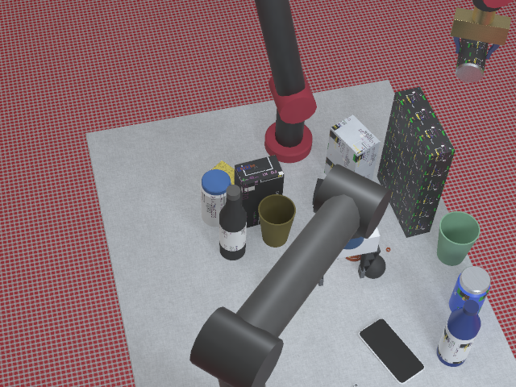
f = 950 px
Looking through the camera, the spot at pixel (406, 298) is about 2.13 metres away.
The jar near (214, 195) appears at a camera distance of 2.13 metres.
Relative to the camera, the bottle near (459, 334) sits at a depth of 1.93 metres.
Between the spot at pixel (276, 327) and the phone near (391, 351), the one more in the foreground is the spot at pixel (276, 327).
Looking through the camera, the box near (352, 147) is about 2.16 metres away.
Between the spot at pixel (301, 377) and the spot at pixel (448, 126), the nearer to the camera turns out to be the spot at pixel (301, 377).
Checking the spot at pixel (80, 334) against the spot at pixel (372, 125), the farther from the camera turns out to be the spot at pixel (80, 334).
